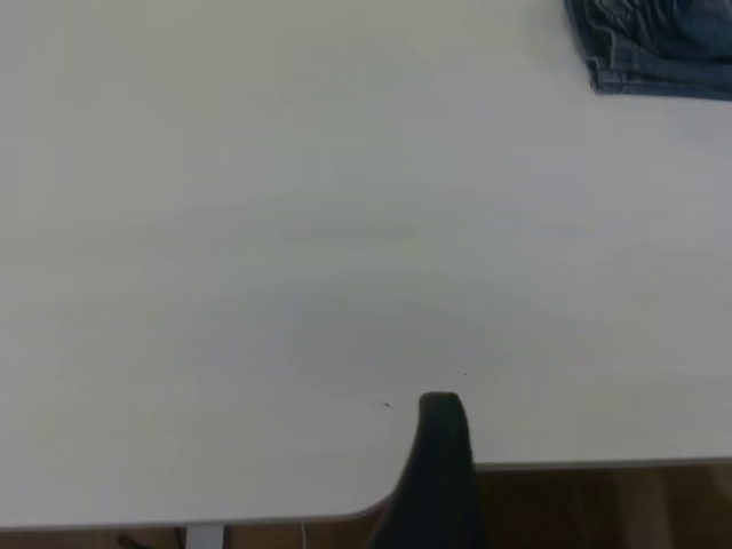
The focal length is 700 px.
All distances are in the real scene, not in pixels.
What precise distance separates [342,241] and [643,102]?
0.230m

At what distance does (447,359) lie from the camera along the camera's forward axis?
0.398 m

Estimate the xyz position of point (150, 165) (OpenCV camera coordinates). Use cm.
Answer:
(-14.7, -7.7, 46.3)

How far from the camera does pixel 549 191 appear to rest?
447mm

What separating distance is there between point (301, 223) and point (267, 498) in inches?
6.50

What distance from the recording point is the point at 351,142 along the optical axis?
0.463 metres

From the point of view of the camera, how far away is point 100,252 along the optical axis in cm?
43.4

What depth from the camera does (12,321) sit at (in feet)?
1.361

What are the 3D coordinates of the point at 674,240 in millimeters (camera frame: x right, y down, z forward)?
(181, -25, 426)

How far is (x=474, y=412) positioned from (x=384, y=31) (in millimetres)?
291

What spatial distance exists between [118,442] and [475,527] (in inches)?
13.18

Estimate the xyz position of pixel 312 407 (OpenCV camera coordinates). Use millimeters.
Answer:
(-34, 69, 388)

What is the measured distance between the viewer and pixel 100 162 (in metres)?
0.466

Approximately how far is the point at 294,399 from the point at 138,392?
0.087m

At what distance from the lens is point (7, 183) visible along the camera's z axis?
1.521 ft

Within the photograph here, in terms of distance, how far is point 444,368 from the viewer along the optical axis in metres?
0.395

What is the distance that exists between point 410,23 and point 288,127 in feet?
0.439

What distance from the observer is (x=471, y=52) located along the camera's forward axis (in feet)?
1.667
